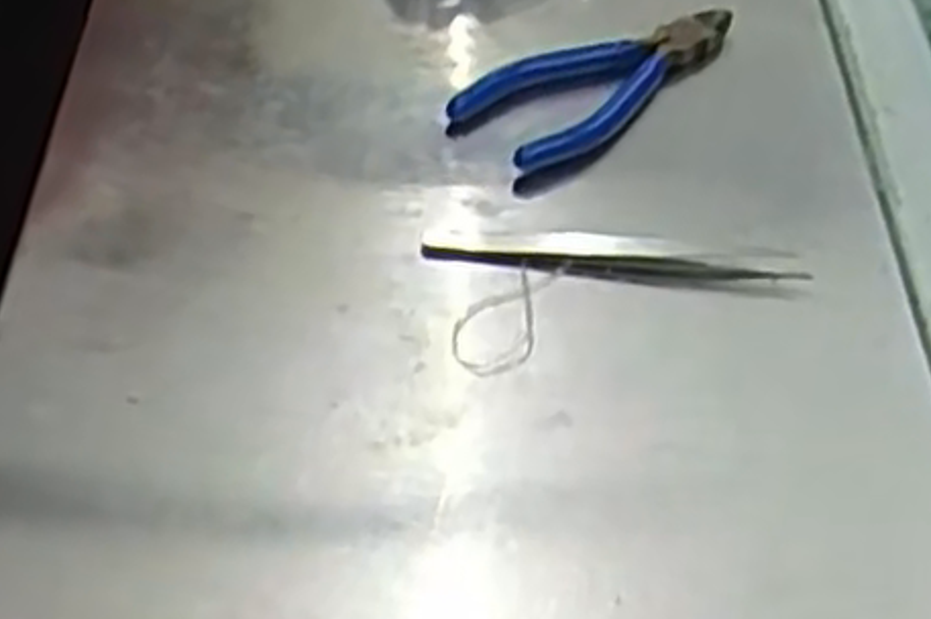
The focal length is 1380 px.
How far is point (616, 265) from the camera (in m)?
0.469
